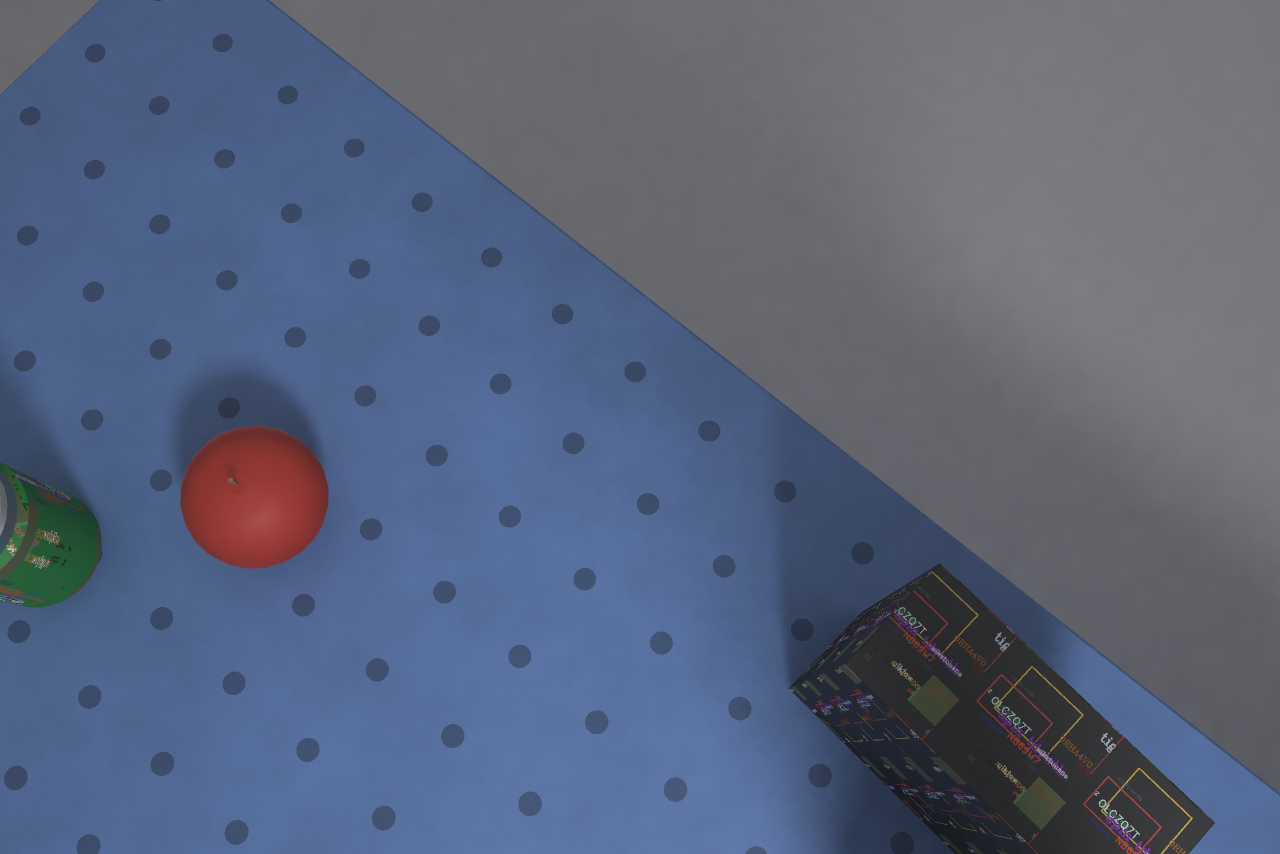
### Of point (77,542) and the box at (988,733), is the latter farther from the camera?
no

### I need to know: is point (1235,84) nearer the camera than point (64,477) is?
no

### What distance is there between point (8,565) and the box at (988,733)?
49.6 centimetres

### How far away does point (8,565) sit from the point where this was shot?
68.0 centimetres

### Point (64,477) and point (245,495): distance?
15.5 centimetres

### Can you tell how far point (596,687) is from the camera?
76.4 centimetres

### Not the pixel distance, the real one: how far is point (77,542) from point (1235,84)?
147.9 centimetres

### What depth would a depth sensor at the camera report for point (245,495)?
71.4 centimetres

